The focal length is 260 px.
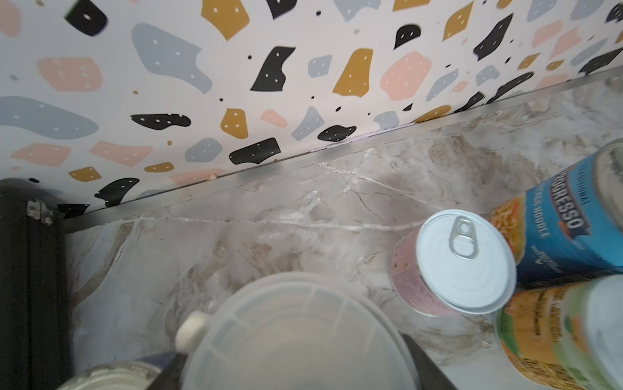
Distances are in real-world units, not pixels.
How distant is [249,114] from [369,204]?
149 millimetres

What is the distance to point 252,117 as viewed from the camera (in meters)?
0.246

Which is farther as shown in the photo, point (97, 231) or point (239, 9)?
point (97, 231)

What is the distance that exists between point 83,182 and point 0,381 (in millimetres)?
148

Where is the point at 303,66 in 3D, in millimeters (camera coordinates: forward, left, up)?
(221, 8, 101)

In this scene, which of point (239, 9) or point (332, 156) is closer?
point (239, 9)

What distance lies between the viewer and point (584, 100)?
362 millimetres

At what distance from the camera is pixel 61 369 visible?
18.8 cm

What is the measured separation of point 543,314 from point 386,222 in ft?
0.436

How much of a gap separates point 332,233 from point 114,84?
0.210 m

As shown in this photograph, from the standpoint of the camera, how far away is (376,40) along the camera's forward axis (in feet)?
0.742

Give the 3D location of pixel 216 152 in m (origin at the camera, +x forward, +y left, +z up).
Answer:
(0.269, 0.101, 0.041)

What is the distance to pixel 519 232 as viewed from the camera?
231 mm

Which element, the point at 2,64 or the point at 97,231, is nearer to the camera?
the point at 2,64

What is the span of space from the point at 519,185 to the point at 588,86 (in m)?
0.204

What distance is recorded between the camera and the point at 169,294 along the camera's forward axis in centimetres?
22.9

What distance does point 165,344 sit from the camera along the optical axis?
21.3cm

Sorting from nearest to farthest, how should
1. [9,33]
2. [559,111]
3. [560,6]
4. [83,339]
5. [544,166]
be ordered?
[9,33] < [83,339] < [560,6] < [544,166] < [559,111]

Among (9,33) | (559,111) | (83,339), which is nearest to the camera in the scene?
(9,33)

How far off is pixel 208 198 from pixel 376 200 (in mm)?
179

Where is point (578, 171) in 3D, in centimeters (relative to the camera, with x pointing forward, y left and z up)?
(19.4, -19.0, 1.5)

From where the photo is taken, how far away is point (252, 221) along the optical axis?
26.3 cm

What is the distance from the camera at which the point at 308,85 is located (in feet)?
0.788
